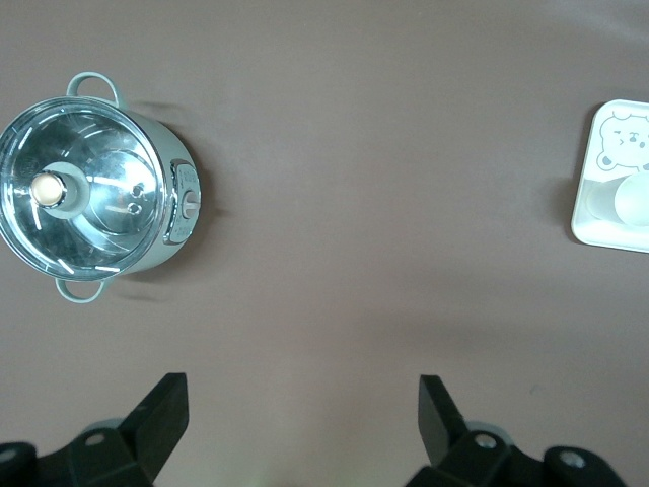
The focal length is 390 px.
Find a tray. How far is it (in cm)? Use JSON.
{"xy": [592, 218], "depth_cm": 60.8}
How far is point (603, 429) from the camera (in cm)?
65.0
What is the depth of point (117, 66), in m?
0.624
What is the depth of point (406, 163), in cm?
62.0
